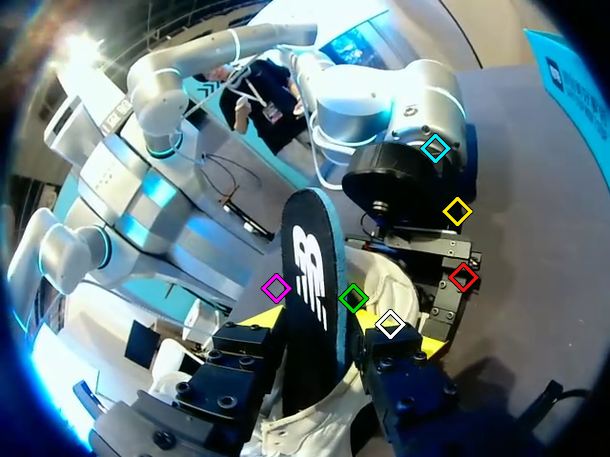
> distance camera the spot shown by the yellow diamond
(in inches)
7.5
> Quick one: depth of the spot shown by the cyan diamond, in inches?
6.0
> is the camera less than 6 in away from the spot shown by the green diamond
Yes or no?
Yes.
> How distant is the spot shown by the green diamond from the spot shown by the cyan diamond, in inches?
6.1
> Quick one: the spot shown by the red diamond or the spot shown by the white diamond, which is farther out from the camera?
spot shown by the red diamond
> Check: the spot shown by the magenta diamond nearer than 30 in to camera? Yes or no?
Yes.
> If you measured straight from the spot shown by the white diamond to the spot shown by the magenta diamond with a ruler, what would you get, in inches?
11.5
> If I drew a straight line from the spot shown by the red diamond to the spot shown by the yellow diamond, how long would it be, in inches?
4.3
